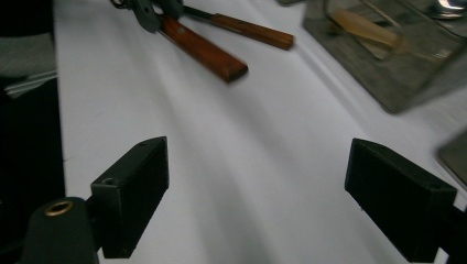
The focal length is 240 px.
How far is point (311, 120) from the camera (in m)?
0.20
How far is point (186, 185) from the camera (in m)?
0.17
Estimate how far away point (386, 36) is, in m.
0.18
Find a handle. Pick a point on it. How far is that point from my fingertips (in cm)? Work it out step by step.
Where the fingertips would meet: at (252, 150), depth ≈ 11.2 cm
Handle: at (218, 61), depth ≈ 13.7 cm
Ahead = object depth − fingertip depth = 13.7 − 11.2 = 2.5 cm
Right of the fingertips ≈ -1.7 cm
Down from the fingertips ≈ -4.9 cm
Total distance = √(ahead² + right² + down²) = √(2.5² + (-1.7)² + (-4.9)²) = 5.8 cm
